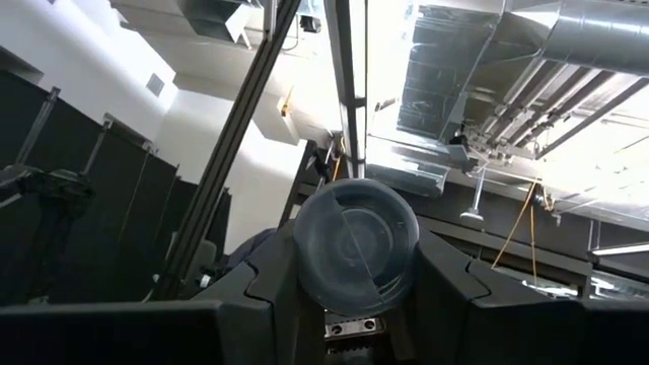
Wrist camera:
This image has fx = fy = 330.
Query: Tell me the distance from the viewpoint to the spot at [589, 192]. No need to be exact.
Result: 125 inches.
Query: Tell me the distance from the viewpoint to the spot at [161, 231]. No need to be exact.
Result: 139 inches.
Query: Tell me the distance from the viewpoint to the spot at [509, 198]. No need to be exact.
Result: 155 inches.
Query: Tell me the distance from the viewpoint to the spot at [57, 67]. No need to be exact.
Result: 105 inches.
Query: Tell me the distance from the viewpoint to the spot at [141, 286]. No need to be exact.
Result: 130 inches.
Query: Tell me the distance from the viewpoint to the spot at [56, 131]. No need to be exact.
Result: 96 inches.
